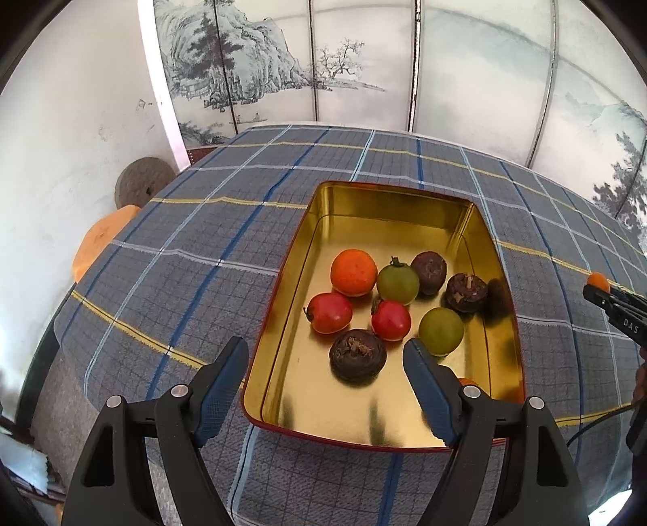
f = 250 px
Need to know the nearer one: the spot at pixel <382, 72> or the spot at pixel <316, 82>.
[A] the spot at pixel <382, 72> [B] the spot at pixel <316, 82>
[A] the spot at pixel <382, 72>

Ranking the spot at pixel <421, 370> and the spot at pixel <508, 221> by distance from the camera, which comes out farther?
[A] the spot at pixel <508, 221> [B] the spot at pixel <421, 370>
[A] the spot at pixel <508, 221>

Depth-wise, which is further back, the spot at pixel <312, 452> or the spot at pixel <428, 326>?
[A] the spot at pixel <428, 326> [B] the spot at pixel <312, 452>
[A] the spot at pixel <428, 326>

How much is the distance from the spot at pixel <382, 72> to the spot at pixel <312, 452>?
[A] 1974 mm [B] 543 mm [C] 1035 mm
[C] 1035 mm

